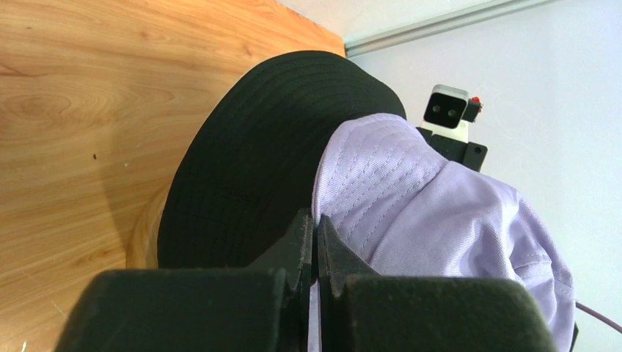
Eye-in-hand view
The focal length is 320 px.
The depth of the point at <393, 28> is 73.9 centimeters.
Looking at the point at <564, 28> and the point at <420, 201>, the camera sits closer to the point at <420, 201>.
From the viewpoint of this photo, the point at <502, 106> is 71.3 centimeters away.
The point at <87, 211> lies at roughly 21.4 centimeters from the camera.
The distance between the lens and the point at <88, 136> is 21.8 centimeters.
